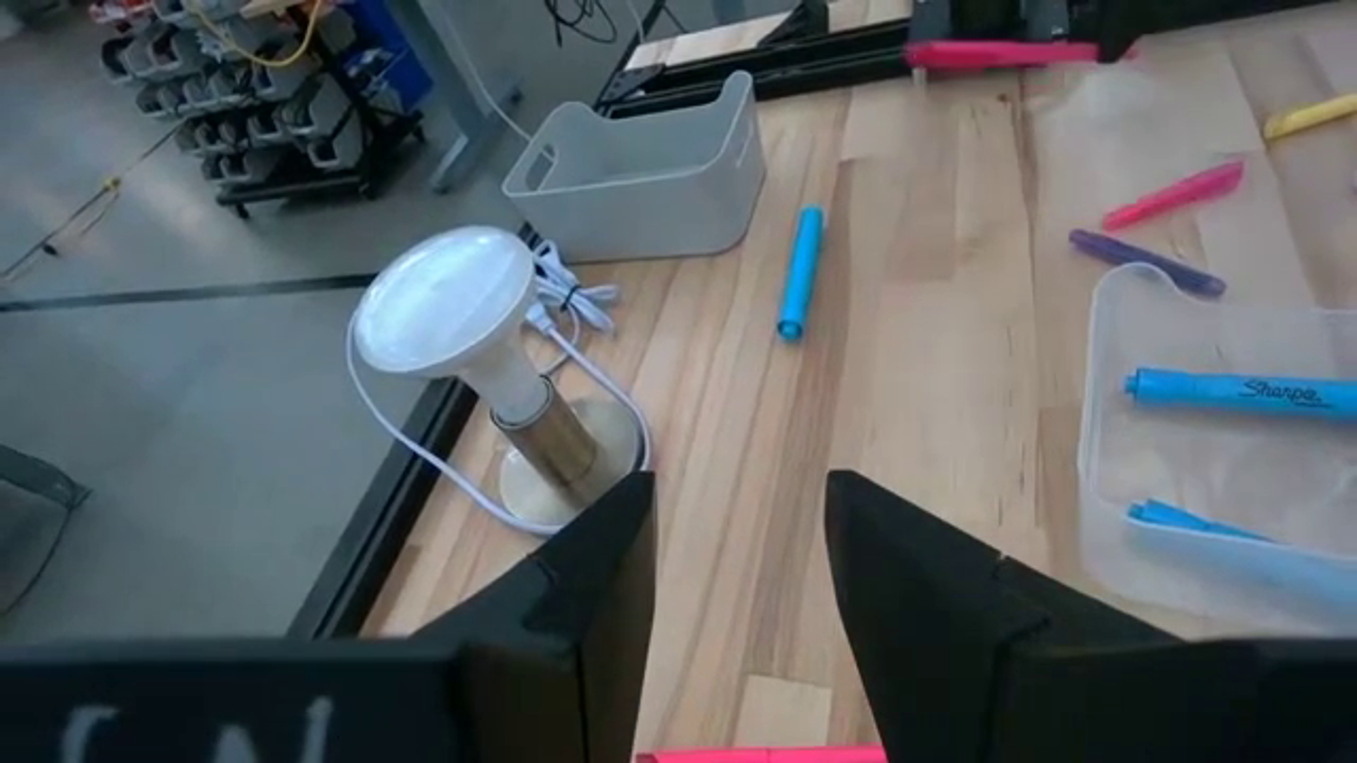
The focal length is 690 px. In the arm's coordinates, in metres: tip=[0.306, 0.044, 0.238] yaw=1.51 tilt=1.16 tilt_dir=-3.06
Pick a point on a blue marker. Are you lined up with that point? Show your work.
Blue marker: at (798, 293)
Spot straight below the gripper: below the picture
Offset right in the picture ≈ 0.005 m
Offset up in the picture ≈ 0.312 m
Picture right, in the arm's axes = (cos(yaw), sin(yaw)) = (cos(1.51), sin(1.51)) = (0.061, 0.998)
Picture up, in the arm's axes = (-sin(yaw), cos(yaw)) = (-0.998, 0.061)
Move = offset right × picture right + offset up × picture up = 0.005 × (0.061, 0.998) + 0.312 × (-0.998, 0.061) = (-0.311, 0.024) m
Goal = tip + move = (0.306, 0.044) + (-0.311, 0.024) = (-0.005, 0.068) m
Distance to move = √((-0.311)² + 0.024²) = 0.312 m
Lined up (within 0.02 m)? 0.312 ≥ 0.02, so no
